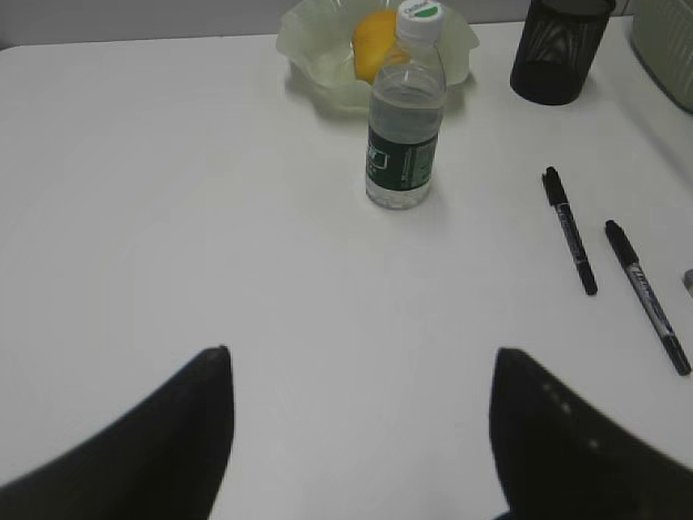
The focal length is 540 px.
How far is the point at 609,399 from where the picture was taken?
0.380m

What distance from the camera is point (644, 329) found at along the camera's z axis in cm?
41.6

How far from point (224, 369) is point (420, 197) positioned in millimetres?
392

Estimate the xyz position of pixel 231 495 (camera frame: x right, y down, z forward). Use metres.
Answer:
(-0.069, 0.141, 0.335)

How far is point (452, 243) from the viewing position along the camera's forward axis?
465 millimetres

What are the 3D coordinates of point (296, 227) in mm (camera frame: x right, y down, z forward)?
(-43, -28, 471)

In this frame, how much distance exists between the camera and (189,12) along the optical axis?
640 mm

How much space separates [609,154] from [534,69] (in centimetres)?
12.0

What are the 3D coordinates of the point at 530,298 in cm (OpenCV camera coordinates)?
(14.5, 3.0, 43.1)

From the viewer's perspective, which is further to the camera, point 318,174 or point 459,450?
point 318,174

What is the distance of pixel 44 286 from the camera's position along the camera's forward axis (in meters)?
0.427

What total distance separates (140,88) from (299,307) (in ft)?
1.123

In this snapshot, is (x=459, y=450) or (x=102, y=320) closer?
(x=459, y=450)

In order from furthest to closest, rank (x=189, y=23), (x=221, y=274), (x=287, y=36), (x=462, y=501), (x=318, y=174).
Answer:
(x=189, y=23) → (x=287, y=36) → (x=318, y=174) → (x=221, y=274) → (x=462, y=501)

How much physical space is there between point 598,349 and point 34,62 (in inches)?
25.60

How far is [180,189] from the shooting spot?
498 millimetres

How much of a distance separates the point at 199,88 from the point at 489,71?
1.090 ft

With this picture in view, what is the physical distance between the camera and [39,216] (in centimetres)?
47.3

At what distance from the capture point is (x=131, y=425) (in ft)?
0.285

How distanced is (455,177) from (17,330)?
383 mm

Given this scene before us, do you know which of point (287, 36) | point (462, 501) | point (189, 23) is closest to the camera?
point (462, 501)

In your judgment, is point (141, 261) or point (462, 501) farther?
point (141, 261)

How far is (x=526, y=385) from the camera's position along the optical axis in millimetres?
99
